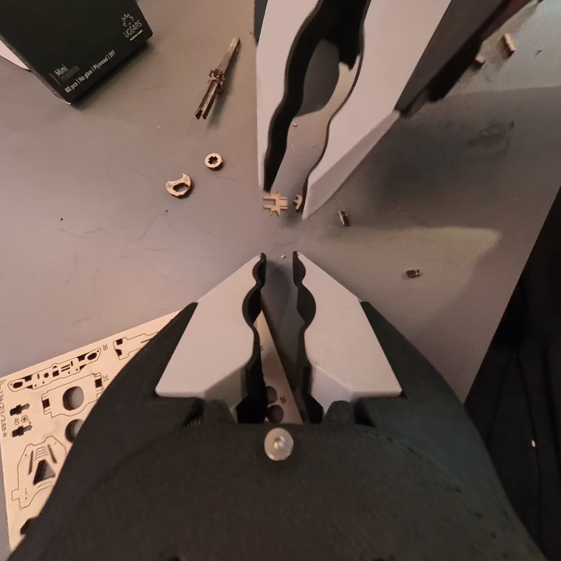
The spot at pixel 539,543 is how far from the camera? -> 13 cm
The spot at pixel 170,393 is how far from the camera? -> 6 cm
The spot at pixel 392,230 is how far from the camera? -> 16 cm
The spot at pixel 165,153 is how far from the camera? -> 18 cm
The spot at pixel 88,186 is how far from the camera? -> 18 cm
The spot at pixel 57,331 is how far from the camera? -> 15 cm
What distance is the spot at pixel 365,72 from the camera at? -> 9 cm
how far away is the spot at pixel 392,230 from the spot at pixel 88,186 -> 22 cm
